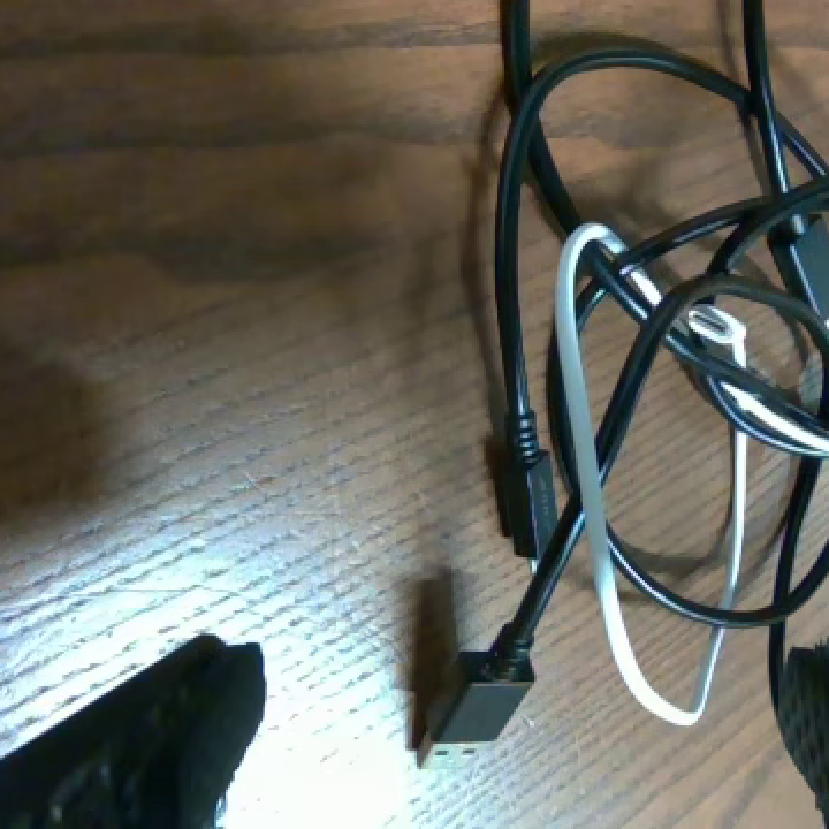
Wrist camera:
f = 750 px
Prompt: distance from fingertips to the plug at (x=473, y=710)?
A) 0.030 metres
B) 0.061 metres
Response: B)

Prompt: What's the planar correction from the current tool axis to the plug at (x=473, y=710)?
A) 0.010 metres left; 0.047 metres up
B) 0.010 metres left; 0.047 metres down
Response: B)

